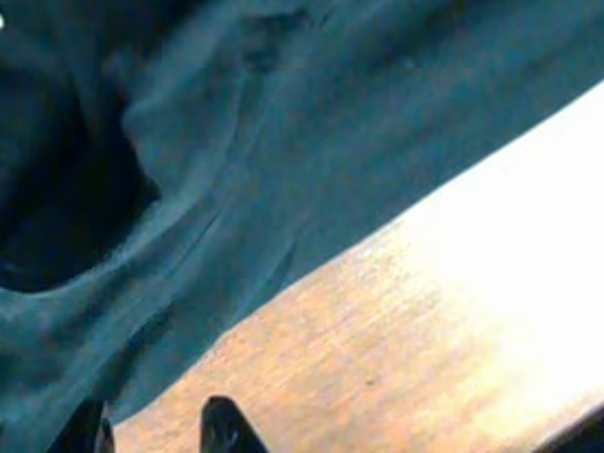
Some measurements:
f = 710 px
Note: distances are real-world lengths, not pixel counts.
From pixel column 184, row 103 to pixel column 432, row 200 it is 11.1 centimeters.
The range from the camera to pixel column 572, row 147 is 28.4 centimeters.
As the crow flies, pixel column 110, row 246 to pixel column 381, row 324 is 13.2 centimeters.
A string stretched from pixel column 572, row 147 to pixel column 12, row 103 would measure 20.6 centimeters.
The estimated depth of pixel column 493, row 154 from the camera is 26.8 centimeters.
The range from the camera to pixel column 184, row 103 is 18.9 centimeters.
